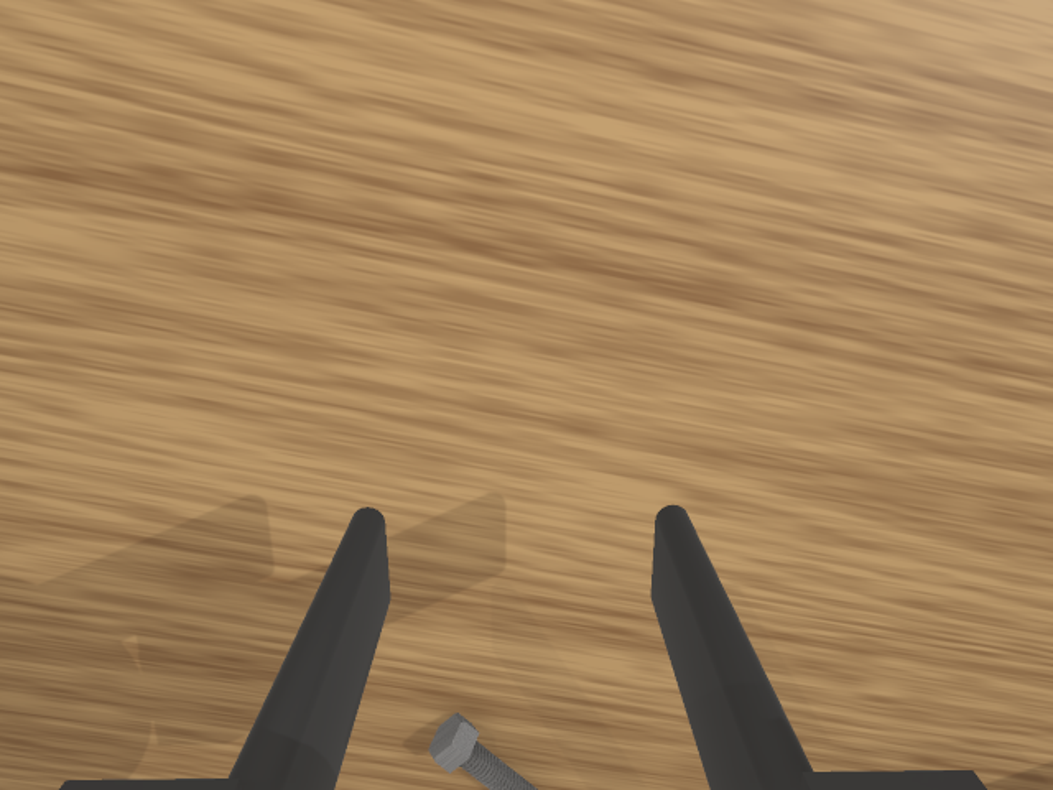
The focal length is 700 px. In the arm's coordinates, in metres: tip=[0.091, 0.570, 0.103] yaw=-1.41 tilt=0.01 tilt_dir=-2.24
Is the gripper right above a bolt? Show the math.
Bolt: pixel (473, 756)
Spot straight below the gripper: (518, 470)
Gap right in the image ≈ -0.013 m
Gap up in the image ≈ -0.081 m
Image right, in the arm's axes = (cos(yaw), sin(yaw)) = (cos(-1.41), sin(-1.41)) = (0.160, -0.987)
Image up, in the arm's axes = (-sin(yaw), cos(yaw)) = (0.987, 0.160)
Move = gap right × image right + gap up × image up = -0.013 × (0.160, -0.987) + (-0.081) × (0.987, 0.160) = (-0.082, 0.000) m
Goal = tip + move = (0.091, 0.570) + (-0.082, 0.000) = (0.009, 0.570) m
Length of the move = √((-0.082)² + 0.000²) = 0.082 m
Lined up (within 0.02 m)? 0.082 ≥ 0.02, so no
